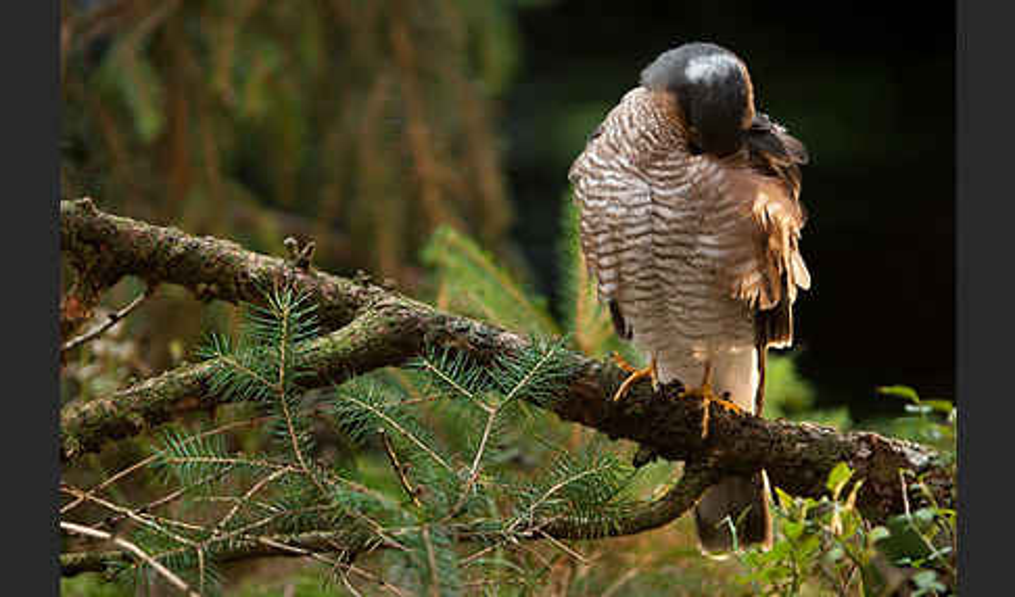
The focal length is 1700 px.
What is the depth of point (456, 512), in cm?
85.0
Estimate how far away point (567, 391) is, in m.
1.001
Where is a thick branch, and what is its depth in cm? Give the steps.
Pixel: (431, 326)
Opposite edges: (67, 251), (951, 483)
Apparent span = sqrt((951 - 67)^2 + (483 - 251)^2) = 914 px
True span ≈ 53.7 cm
Depth = focal length * true span / apparent span = 1700 * 53.7 / 914 = 99.9 cm
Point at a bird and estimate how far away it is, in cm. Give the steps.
Pixel: (698, 247)
Opposite edges: (677, 46), (732, 547)
Apparent span = sqrt((732 - 677)^2 + (547 - 46)^2) = 504 px
True span ≈ 31.9 cm
Depth = focal length * true span / apparent span = 1700 * 31.9 / 504 = 107.6 cm
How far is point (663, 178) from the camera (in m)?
1.068
